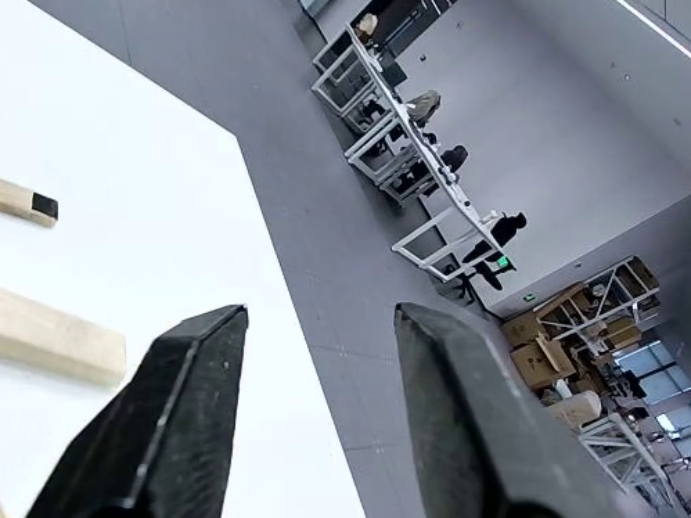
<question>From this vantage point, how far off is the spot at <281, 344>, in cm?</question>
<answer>48 cm</answer>
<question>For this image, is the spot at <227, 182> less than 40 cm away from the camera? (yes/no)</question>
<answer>no</answer>
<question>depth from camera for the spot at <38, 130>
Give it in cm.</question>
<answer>38 cm</answer>
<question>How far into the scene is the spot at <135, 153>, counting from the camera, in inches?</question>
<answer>19 in</answer>
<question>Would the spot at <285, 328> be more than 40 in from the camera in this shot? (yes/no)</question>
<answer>no</answer>
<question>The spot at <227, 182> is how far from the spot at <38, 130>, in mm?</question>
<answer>246 mm</answer>
